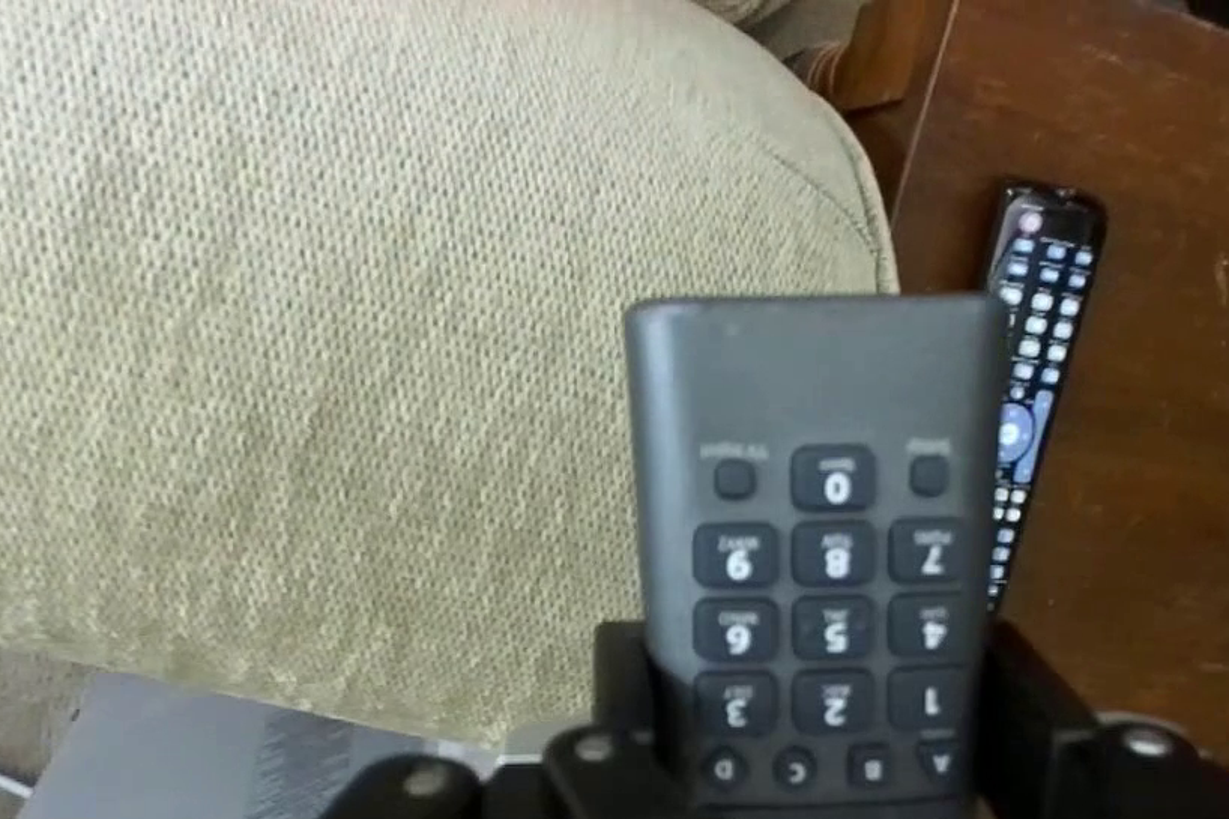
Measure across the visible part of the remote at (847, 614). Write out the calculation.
True span ≈ 4.6 cm
Edge pixels: (644, 618), (985, 612)
Span in the image = √((985 − 644)² + (618 − 612)²) = 341 px
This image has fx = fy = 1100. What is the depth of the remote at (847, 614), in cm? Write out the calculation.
Depth = focal length × true span ÷ span in the image = 1100 × 4.6 ÷ 341 = 14.8 cm
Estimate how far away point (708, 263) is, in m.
0.334
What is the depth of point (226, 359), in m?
0.298
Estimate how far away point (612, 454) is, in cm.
32.7
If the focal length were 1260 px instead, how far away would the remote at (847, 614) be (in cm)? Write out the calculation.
Depth = focal length × true span ÷ span in the image = 1260 × 4.6 ÷ 341 = 17.0 cm
